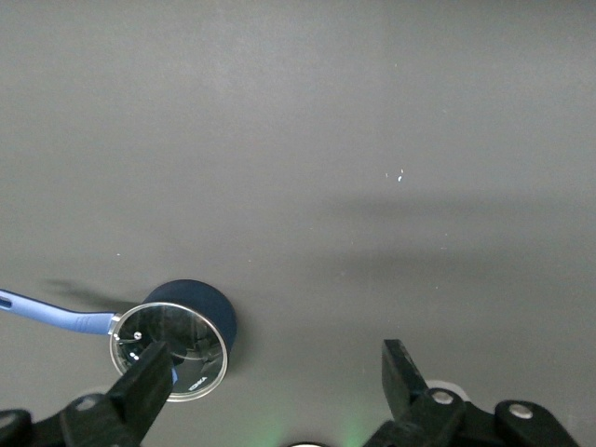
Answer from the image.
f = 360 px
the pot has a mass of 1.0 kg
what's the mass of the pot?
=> 1.0 kg
Determine whether the spot at (33, 291) is positioned at a distance of less than 30 cm from the camera.
=> Nope
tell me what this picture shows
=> a dark blue pot with a lighter blue handle and a clear lid sits on a plain grey surface, with black gripper parts along the bottom edge.
depth from camera for the spot at (114, 133)
=> Close to 50.9 cm.
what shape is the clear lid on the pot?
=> the lid is round.
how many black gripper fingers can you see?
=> two fingers
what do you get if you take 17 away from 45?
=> 28
Quick one: depth of the blue handle located at (47, 313)?
=> 50.2 cm or so.
